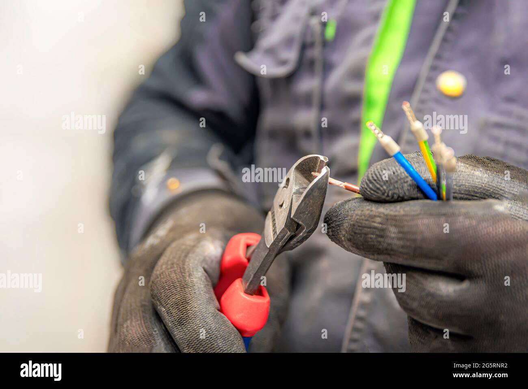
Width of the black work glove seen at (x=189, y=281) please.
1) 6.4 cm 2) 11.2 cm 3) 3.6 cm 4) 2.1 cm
2)
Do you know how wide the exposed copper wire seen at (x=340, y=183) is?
0.3 cm
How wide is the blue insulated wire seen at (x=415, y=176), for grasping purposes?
0.4 cm
